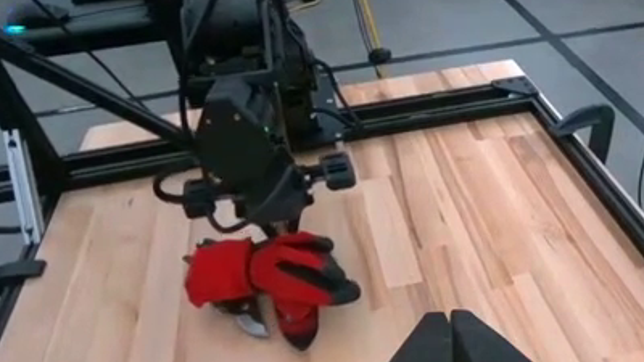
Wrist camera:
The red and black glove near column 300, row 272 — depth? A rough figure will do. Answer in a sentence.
Looking through the camera, the red and black glove near column 300, row 272 is about 20 in away.
